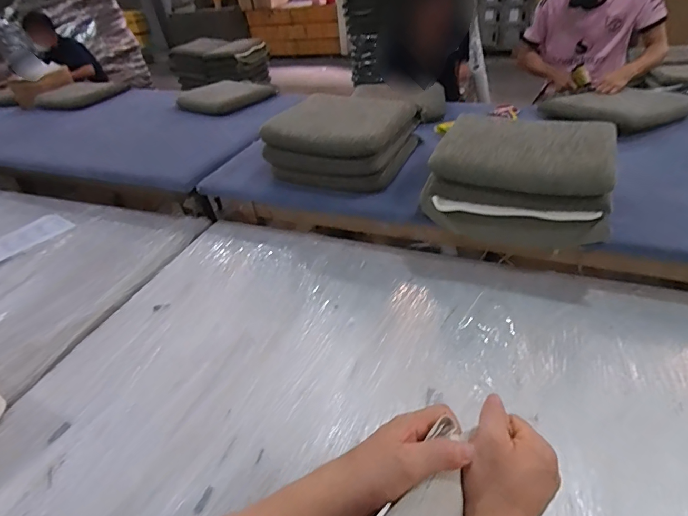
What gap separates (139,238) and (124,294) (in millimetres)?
302

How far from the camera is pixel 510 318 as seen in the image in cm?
104.9

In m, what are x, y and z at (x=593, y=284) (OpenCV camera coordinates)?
(0.666, 0.071, 1.121)

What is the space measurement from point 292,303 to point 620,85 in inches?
61.64

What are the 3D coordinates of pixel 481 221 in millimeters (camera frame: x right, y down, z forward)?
(372, -99, 1141)

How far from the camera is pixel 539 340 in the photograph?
993 mm

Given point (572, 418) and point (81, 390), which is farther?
point (81, 390)

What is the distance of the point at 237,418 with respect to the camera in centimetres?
91.8

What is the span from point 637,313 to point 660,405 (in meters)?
0.252

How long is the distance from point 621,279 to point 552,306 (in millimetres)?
210

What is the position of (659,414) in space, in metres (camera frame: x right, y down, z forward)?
(0.628, 0.310, 0.836)

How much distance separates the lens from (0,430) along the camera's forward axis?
94.1cm

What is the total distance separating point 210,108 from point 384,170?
139.5 cm

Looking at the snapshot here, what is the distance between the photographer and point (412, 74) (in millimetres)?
2305

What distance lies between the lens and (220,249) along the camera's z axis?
1.426 m

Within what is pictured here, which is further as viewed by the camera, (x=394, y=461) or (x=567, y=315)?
(x=567, y=315)

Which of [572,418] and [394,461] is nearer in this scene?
[394,461]

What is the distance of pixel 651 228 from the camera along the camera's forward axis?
110.9 centimetres

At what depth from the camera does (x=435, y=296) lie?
3.783 ft

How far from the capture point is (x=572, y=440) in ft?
2.655

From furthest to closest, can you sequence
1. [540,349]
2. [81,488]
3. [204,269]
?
[204,269]
[540,349]
[81,488]

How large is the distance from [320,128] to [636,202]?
0.974 m

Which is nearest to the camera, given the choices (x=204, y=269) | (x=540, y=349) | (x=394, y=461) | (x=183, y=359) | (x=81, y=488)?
(x=394, y=461)
